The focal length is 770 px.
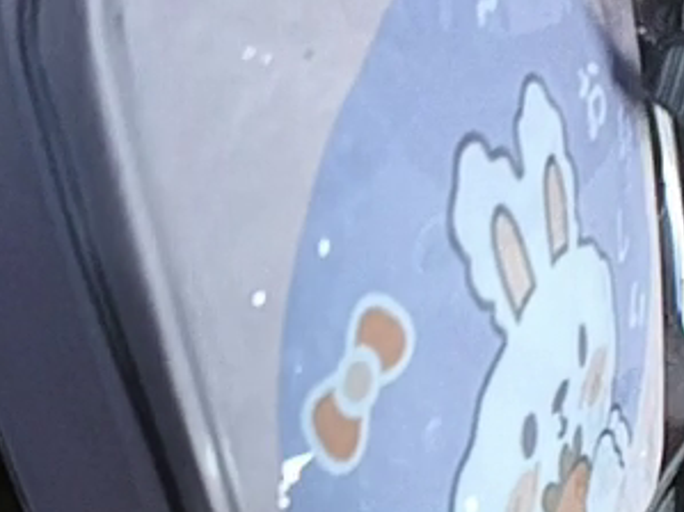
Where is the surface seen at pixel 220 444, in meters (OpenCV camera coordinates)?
(-0.013, 0.021, 0.084)

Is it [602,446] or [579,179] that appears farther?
[602,446]

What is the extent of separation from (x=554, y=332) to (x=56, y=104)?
0.108 meters

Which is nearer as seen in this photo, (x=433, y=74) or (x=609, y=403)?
(x=433, y=74)

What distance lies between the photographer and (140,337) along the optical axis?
0.079 m

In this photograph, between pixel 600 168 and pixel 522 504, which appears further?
pixel 600 168

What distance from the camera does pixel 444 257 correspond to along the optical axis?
117 millimetres

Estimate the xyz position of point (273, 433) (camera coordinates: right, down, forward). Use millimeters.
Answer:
(-8, 21, 90)

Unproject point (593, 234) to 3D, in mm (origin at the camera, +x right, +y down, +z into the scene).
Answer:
(56, -5, 167)

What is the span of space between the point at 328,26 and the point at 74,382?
0.184 feet

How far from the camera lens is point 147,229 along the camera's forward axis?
0.077m

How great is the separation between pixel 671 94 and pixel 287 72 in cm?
11.9

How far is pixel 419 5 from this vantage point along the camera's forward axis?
11.3 cm

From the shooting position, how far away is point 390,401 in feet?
0.353

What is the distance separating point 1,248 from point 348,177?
0.154 ft

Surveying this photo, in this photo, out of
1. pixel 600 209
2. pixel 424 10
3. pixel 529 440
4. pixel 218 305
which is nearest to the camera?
pixel 218 305

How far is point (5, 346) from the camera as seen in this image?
0.104m

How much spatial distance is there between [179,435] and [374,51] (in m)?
0.057

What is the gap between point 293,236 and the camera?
0.302ft

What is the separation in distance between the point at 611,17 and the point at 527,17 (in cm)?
5.7

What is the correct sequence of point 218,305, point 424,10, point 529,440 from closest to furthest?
point 218,305, point 424,10, point 529,440

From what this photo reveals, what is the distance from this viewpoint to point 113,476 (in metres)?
0.093

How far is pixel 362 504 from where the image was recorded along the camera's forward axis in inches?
4.09
